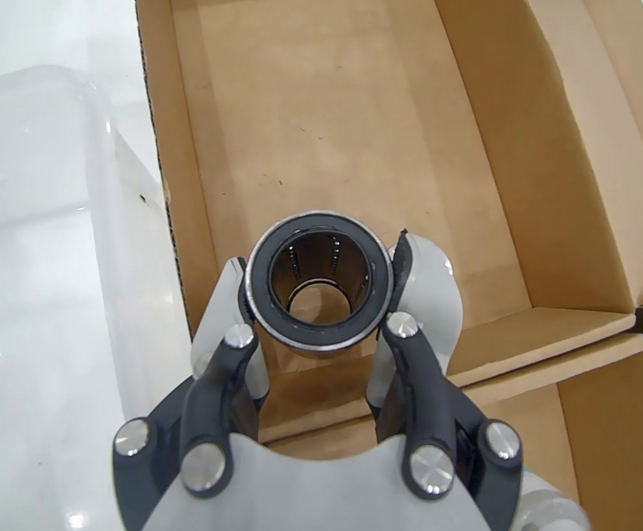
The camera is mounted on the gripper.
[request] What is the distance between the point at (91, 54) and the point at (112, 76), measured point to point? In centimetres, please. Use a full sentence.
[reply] The distance separating the point at (91, 54) and the point at (112, 76) is roughly 2.5 cm.
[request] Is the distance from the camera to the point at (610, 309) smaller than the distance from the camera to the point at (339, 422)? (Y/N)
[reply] N
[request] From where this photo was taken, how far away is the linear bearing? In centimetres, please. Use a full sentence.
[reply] Relative to the camera, the linear bearing sits at a depth of 10.5 cm.
